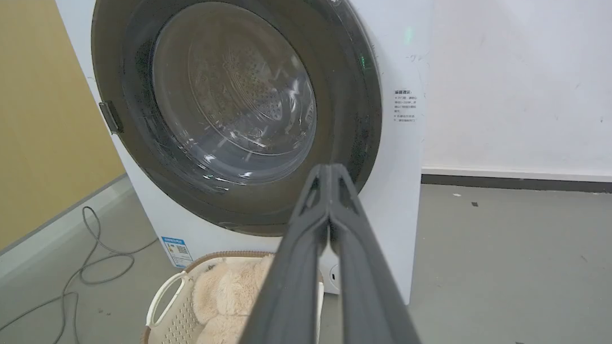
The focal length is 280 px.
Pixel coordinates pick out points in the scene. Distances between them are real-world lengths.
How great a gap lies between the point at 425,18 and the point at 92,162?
124.5 cm

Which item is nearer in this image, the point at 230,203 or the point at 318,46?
the point at 318,46

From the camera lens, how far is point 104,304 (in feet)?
2.452

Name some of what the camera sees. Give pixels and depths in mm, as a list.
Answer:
- door (234,97): 511 mm

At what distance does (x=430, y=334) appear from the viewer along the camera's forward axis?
0.566 metres

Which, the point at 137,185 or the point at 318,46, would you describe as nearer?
the point at 318,46

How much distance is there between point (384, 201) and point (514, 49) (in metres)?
0.627

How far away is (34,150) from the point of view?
0.910m

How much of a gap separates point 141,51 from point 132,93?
0.261ft

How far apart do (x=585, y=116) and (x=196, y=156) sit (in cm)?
105.7

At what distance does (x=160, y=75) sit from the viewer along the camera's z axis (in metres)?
0.492

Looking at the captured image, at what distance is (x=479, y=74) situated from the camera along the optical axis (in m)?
0.755

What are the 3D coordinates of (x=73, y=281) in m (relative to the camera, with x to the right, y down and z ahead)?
(-0.672, 0.317, 0.835)

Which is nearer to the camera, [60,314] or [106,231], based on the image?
[60,314]

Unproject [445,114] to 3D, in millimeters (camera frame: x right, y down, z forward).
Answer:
(441, -181, 843)

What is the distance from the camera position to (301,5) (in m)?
0.323

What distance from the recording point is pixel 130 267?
853mm

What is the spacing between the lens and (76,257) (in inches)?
36.50
